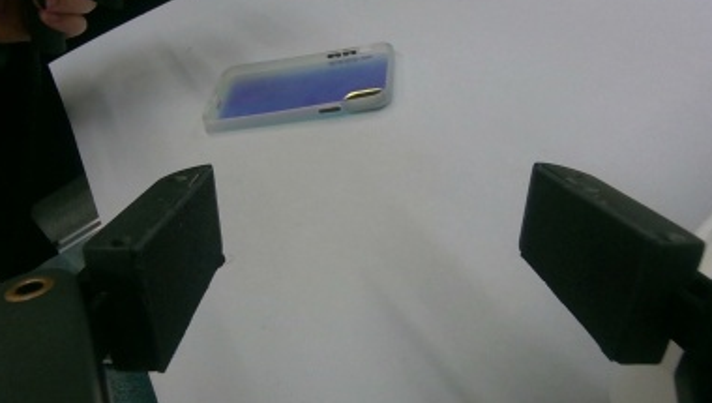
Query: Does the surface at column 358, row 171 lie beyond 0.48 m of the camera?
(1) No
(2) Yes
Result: 1
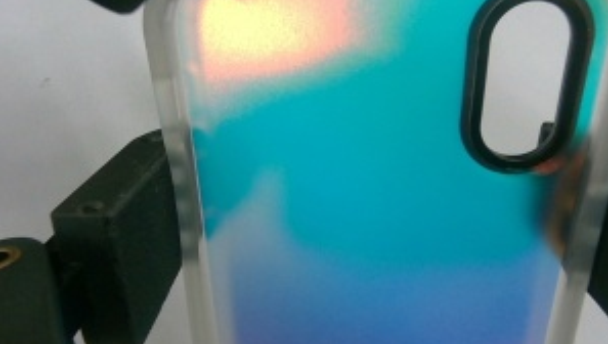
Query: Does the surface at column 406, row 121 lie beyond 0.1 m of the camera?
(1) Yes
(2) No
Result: 2
